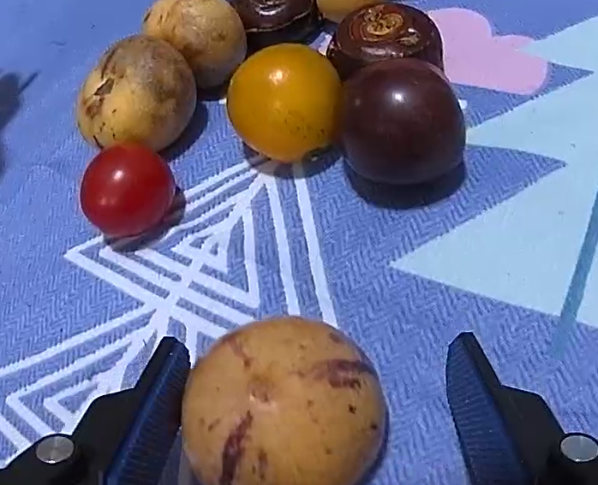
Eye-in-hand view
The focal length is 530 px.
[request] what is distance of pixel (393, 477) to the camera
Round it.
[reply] 11cm
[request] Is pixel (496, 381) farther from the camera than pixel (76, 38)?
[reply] no
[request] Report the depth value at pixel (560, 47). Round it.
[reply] 18cm
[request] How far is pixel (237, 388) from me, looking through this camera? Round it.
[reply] 10cm
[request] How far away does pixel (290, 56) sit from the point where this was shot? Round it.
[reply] 15cm
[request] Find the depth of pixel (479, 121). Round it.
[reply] 17cm
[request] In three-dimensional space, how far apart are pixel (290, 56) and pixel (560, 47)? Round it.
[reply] 11cm
